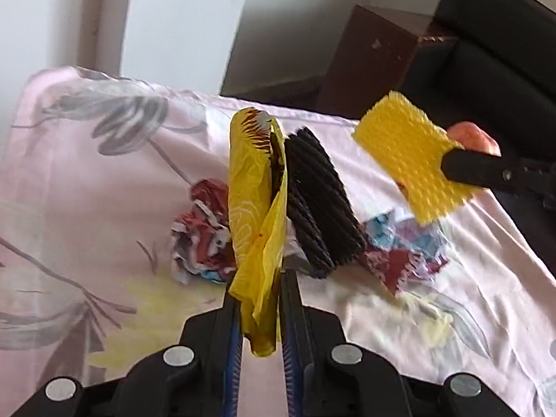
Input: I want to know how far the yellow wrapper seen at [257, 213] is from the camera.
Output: The yellow wrapper seen at [257, 213] sits about 12.4 cm away.
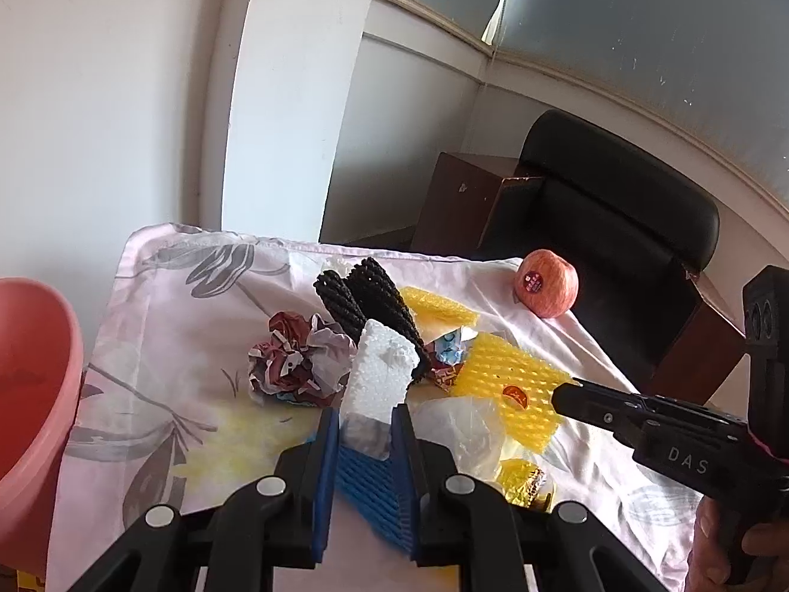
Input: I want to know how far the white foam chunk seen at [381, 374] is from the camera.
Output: The white foam chunk seen at [381, 374] sits about 15.7 cm away.
